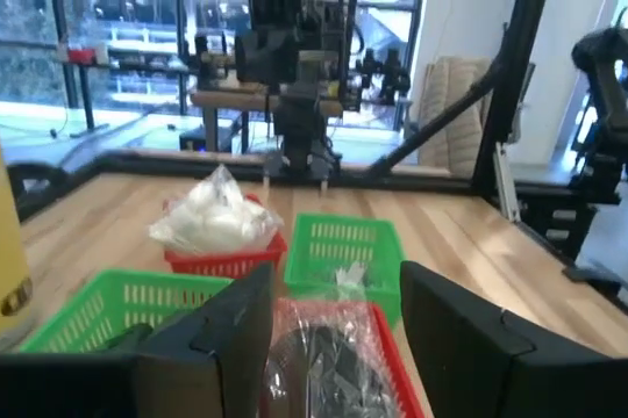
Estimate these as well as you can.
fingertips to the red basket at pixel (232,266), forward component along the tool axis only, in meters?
Projected onto the approach axis, the distance from the fingertips to the red basket at pixel (232,266) comes to 0.218 meters.
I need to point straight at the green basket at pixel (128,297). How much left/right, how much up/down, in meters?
For the TCP to aim directly at the green basket at pixel (128,297), the required in-plane correction is 0.160 meters left and 0.118 meters down.
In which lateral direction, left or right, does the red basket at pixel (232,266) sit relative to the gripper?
The side of the gripper that the red basket at pixel (232,266) is on is the left.
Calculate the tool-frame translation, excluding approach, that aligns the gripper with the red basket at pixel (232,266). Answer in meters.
The in-plane displacement from the gripper axis to the red basket at pixel (232,266) amounts to 0.082 meters left and 0.113 meters down.
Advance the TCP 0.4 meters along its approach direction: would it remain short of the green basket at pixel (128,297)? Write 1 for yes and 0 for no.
0
